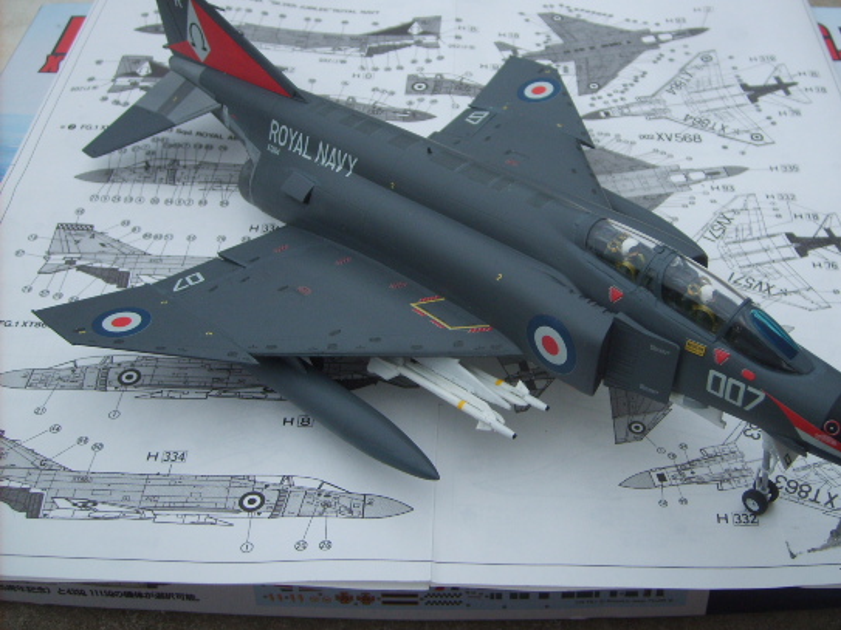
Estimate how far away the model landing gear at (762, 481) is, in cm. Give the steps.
Opposite edges: (772, 439), (748, 512)
Real span ~ 1.6 cm
Span in the image = sqrt((772 - 748)**2 + (512 - 439)**2) = 77 px
Focal length ~ 1000 px
Depth = focal length * real span / span in the image = 1000 * 1.6 / 77 = 20.8 cm
